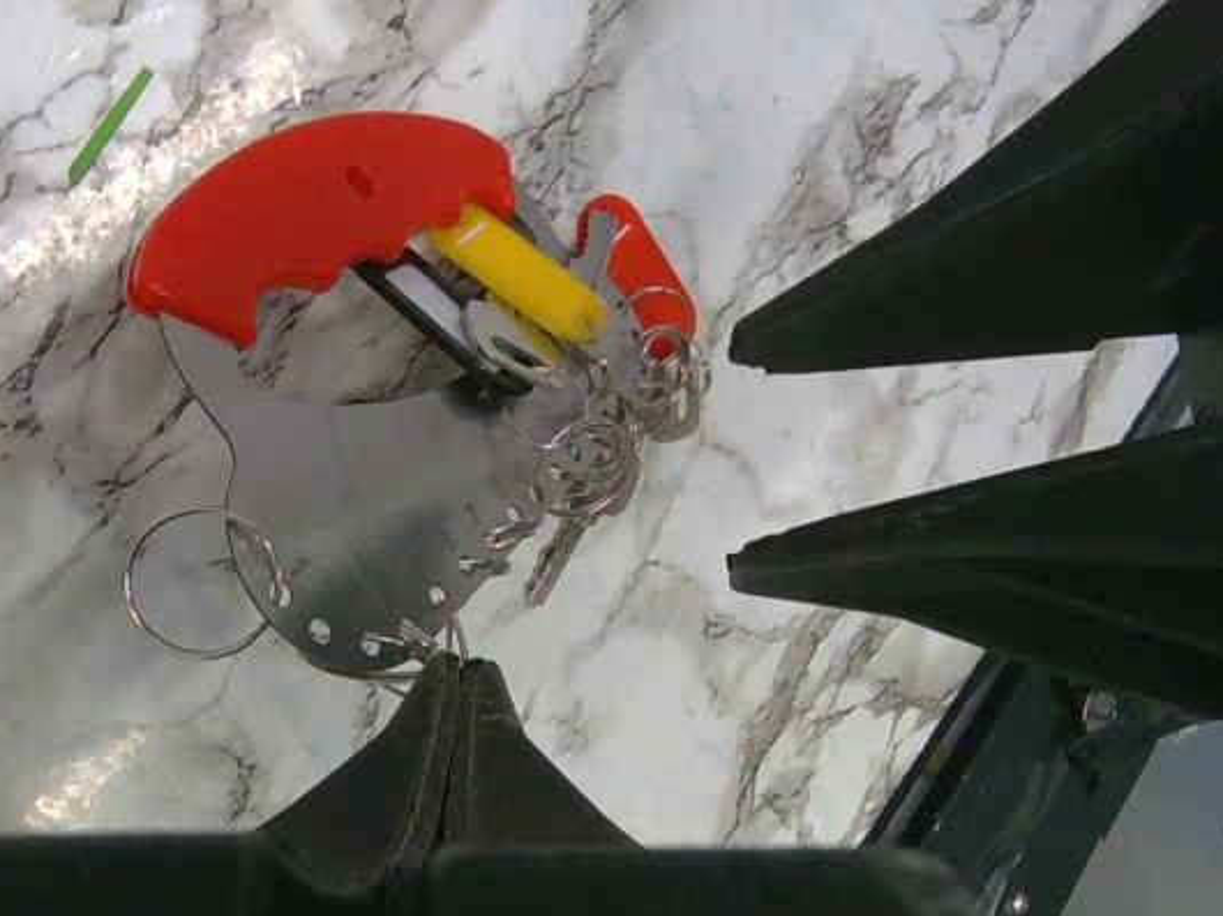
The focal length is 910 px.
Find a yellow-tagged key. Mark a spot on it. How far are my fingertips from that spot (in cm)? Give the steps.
Where the fingertips would meet: pixel (463, 679), depth ~ 14.9 cm
Yellow-tagged key: pixel (545, 294), depth ~ 19.7 cm
Ahead = object depth - fingertip depth = 19.7 - 14.9 = 4.8 cm
Right of the fingertips ~ 1.6 cm
Down from the fingertips ~ -7.8 cm
Distance = sqrt(ahead**2 + right**2 + down**2) = sqrt(4.8**2 + 1.6**2 + (-7.8)**2) = 9.3 cm
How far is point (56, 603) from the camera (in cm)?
17.9
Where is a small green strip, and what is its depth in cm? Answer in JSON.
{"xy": [104, 132], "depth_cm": 17.4}
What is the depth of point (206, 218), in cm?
14.5
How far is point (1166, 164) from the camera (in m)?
0.12
